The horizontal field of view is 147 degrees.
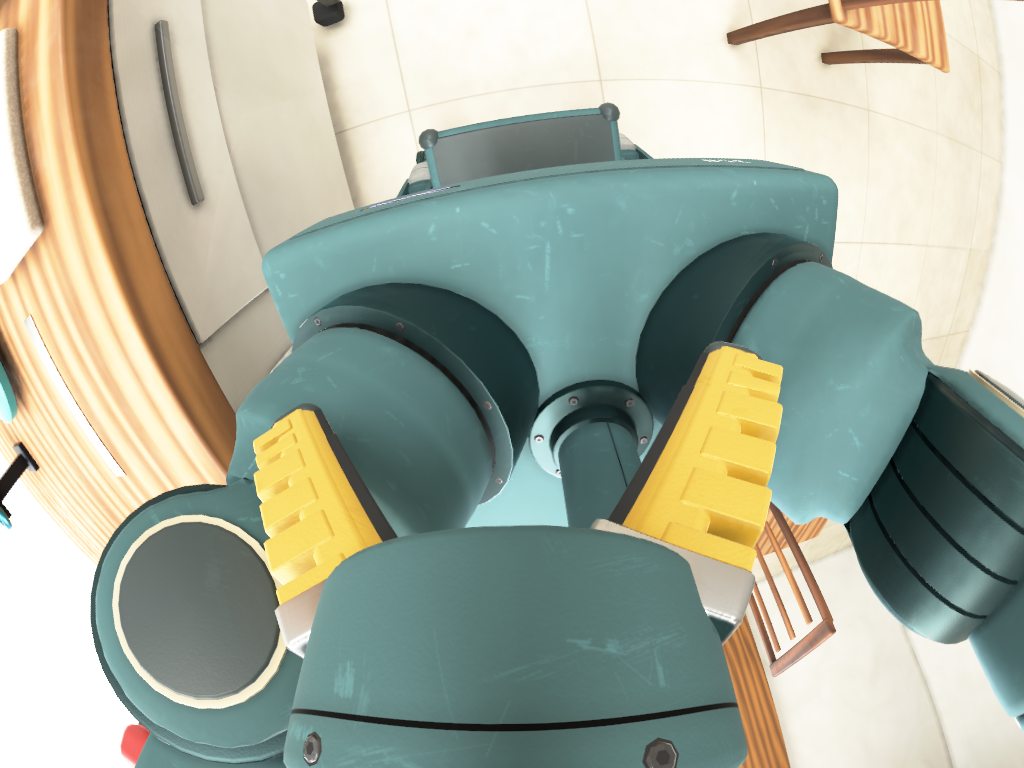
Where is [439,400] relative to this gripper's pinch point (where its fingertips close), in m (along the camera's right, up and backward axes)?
(-0.033, 0.002, -0.065)

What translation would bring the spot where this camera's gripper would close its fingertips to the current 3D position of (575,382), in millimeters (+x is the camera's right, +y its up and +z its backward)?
(41, 10, -135)

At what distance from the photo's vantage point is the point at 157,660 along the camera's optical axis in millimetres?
68

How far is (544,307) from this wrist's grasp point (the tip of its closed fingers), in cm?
12.0

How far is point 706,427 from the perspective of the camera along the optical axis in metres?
0.08

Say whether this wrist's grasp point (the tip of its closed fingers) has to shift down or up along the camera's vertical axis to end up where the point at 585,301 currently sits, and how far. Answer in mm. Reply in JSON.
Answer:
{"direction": "up", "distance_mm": 56}

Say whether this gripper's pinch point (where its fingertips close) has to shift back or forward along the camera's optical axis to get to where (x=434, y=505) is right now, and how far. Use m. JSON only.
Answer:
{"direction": "forward", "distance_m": 0.046}

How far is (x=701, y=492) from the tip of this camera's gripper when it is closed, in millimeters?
66

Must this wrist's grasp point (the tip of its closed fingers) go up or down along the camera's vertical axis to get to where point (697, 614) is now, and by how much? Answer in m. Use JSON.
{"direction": "down", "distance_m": 0.020}

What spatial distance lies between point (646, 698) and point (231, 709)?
13.2 cm

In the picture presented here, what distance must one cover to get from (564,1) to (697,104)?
45.3cm

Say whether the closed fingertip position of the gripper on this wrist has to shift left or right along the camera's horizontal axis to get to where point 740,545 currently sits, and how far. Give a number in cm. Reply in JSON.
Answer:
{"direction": "right", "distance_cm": 3.6}

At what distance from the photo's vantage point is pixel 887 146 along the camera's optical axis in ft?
2.58

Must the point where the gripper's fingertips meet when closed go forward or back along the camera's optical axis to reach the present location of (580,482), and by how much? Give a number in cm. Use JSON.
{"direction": "forward", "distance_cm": 9.8}

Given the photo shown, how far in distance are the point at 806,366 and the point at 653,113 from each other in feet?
3.39

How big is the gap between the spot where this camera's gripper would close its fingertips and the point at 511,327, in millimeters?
120

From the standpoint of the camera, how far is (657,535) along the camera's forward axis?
2.28 inches

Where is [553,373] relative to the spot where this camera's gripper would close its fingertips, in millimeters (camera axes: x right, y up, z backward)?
(26, 16, -131)

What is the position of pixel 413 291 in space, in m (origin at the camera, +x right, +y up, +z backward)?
(-0.053, 0.050, -0.206)

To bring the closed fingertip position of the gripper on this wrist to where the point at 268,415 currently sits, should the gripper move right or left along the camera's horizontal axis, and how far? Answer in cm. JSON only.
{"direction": "left", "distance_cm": 9.9}
